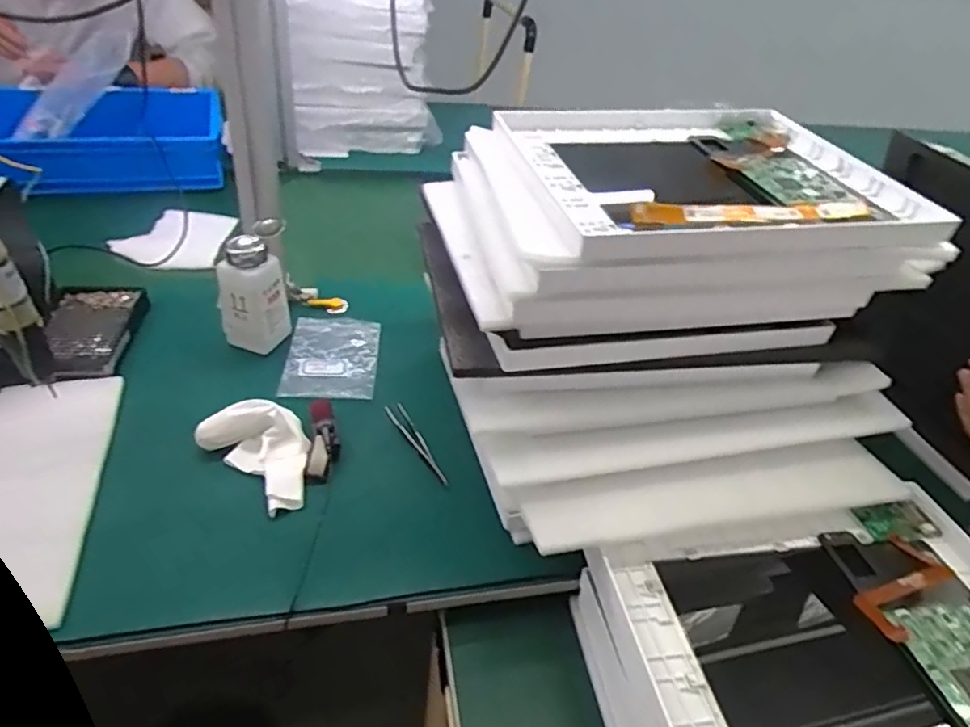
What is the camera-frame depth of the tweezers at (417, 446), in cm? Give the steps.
Edges: (393, 407), (443, 485)
True span across the line of sight ≈ 9.0 cm
Apparent span = √((443 - 393)² + (485 - 407)²) = 93 px
Focal length ≈ 620 px
Distance = focal length · true span / apparent span = 620 · 9.0 / 93 = 60.0 cm
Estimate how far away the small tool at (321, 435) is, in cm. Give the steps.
Edges: (326, 398), (321, 482)
True span across the line of sight ≈ 7.9 cm
Apparent span = √((326 - 321)² + (482 - 398)²) = 84 px
Distance = focal length · true span / apparent span = 620 · 7.9 / 84 = 58.3 cm
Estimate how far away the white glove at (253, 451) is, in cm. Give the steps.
Edges: (210, 415), (303, 507)
True span across the line of sight ≈ 11.7 cm
Apparent span = √((303 - 210)² + (507 - 415)²) = 131 px
Distance = focal length · true span / apparent span = 620 · 11.7 / 131 = 55.4 cm
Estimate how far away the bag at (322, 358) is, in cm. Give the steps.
Edges: (285, 360), (378, 359)
True span across the line of sight ≈ 10.3 cm
Apparent span = √((378 - 285)² + (360 - 359)²) = 93 px
Distance = focal length · true span / apparent span = 620 · 10.3 / 93 = 68.7 cm
